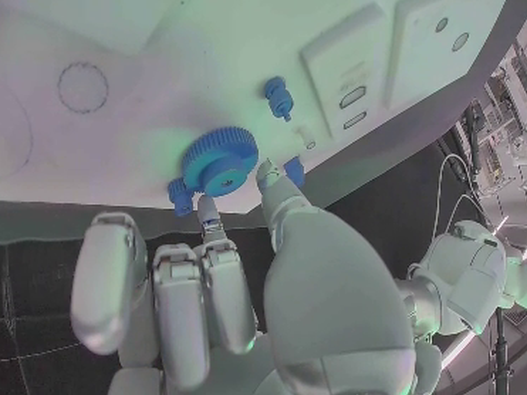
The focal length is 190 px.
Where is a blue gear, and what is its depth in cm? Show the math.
Position in the image: (220, 161)
Endpoints: (182, 174), (258, 149)
Span in pixels = sqrt((258 - 182)**2 + (174 - 149)**2) = 80 px
True span ~ 5.7 cm
Distance = focal length * true span / span in pixels = 190 * 5.7 / 80 = 13.5 cm
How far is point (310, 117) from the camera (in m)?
0.149
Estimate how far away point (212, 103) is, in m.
0.100
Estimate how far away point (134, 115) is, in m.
0.080
